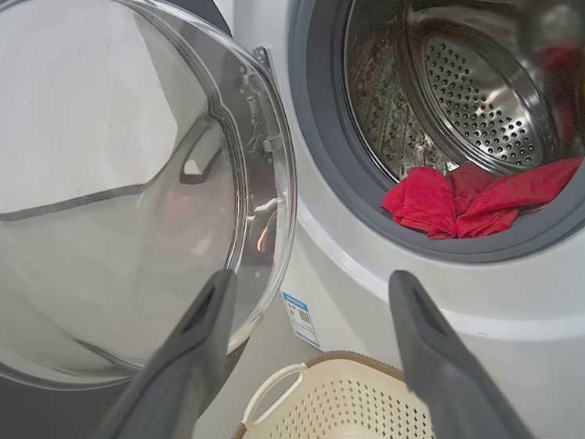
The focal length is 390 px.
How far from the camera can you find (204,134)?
286mm

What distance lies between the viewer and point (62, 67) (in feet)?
0.730

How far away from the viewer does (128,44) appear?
9.53 inches

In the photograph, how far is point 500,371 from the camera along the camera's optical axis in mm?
363

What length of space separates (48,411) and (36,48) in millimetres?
209

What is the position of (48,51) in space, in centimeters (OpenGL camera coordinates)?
(-14.0, 9.6, -21.6)

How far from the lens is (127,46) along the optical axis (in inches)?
9.53

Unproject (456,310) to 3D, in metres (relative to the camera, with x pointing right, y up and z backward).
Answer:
(0.177, -0.098, -0.404)

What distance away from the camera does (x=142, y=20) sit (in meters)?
0.243

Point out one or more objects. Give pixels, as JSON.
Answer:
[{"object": "clothes", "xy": [473, 196]}]

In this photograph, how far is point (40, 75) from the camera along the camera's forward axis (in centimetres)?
21.5

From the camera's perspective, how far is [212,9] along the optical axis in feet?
1.212

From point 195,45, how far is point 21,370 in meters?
0.226

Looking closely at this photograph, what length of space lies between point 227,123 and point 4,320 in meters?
0.189
